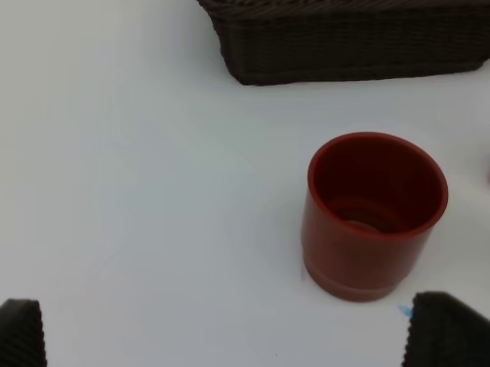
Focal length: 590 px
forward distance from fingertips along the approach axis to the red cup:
0.290 m
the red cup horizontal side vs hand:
Right
